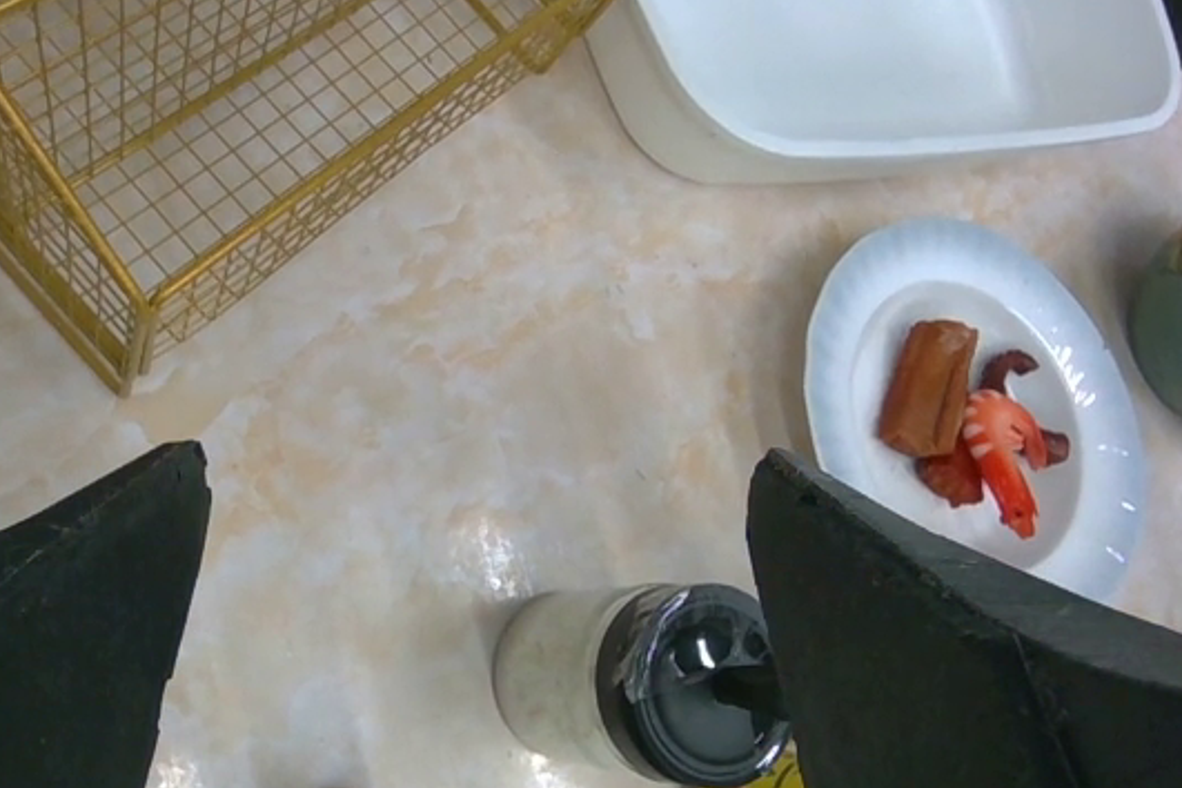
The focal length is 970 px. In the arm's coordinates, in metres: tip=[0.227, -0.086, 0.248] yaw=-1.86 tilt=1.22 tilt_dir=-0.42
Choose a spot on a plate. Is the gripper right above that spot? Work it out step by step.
Plate: pixel (933, 270)
Spot straight below the gripper: (255, 593)
Error right in the picture ≈ 0.324 m
Error up in the picture ≈ 0.167 m
Picture right, in the arm's axes = (cos(yaw), sin(yaw)) = (cos(-1.86), sin(-1.86)) = (-0.285, -0.958)
Picture up, in the arm's axes = (-sin(yaw), cos(yaw)) = (0.958, -0.285)
Move = error right × picture right + error up × picture up = 0.324 × (-0.285, -0.958) + 0.167 × (0.958, -0.285) = (0.068, -0.358) m
Target = tip + move = (0.227, -0.086) + (0.068, -0.358) = (0.295, -0.444) m
Length of the move = √(0.068² + (-0.358)²) = 0.364 m
Lined up (within 0.02 m)? 0.364 ≥ 0.02, so no
